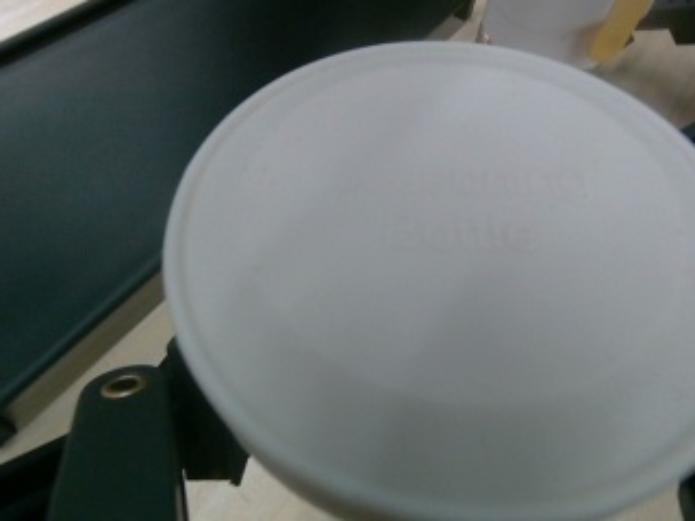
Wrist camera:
1. If I'm looking through this camera, how far away is the spot at (46, 268)?
around 23.7 cm
2. Figure out whether the spot at (105, 350) or the spot at (11, 87) is nearer the camera.
the spot at (105, 350)
3. distance camera the spot at (435, 489)
around 5.6 cm
4. Between the spot at (168, 61) and the spot at (74, 476), which is nearer the lens?
the spot at (74, 476)
5. Would you say the spot at (44, 287) sits under 10 cm away from the camera? True or false?
false
